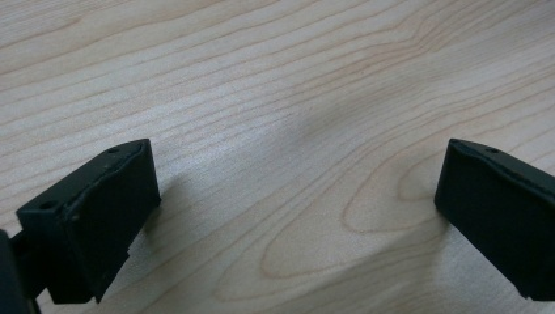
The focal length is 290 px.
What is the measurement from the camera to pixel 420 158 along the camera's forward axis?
0.464ft

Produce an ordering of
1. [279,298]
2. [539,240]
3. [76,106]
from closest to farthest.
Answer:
[539,240], [279,298], [76,106]

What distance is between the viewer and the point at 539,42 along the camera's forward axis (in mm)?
170

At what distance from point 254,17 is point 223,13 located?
1.9cm

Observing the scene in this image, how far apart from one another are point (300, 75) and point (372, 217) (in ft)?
0.277

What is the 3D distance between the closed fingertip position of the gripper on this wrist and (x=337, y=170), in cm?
3.3

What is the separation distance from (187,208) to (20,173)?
8.3 centimetres

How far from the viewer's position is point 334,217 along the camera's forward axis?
130 millimetres

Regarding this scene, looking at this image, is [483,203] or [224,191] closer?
[483,203]

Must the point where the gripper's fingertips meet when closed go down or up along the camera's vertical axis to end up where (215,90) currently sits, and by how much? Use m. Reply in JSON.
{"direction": "up", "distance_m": 0.038}

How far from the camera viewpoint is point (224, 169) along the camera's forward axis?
0.137m

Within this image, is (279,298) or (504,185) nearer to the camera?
(504,185)

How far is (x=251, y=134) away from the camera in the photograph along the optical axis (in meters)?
0.144

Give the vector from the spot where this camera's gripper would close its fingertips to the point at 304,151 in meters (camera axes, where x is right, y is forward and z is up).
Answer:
(0.003, 0.030, 0.005)

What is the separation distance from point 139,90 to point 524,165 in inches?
6.47

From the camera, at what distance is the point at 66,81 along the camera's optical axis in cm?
15.3

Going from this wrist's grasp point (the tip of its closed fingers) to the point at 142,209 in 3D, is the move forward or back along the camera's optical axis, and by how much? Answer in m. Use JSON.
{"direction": "back", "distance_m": 0.022}

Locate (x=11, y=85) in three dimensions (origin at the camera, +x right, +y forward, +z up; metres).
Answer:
(-0.143, 0.152, 0.038)

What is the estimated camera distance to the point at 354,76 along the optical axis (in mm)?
158

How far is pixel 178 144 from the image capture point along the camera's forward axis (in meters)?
0.141

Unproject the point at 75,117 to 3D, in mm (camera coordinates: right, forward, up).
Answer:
(-105, 146, 21)

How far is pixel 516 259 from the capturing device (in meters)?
0.072

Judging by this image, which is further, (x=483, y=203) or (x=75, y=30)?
(x=75, y=30)

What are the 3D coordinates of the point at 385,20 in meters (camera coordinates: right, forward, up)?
(0.066, 0.174, 0.084)

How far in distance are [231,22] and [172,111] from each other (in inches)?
2.64

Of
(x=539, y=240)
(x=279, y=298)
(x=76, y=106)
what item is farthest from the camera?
(x=76, y=106)

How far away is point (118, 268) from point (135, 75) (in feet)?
0.376
